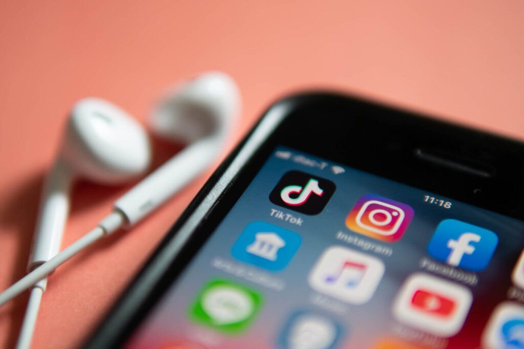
What's the minimum gripper opening that fits around the earphone stem @ (51, 215)? [cm]
0.5 cm.
Compute the depth of the earphone stem @ (51, 215) in camera coordinates. [cm]
13.4 cm.
What's the camera depth reading for the earbud @ (87, 159)? [cm]
13.9 cm.
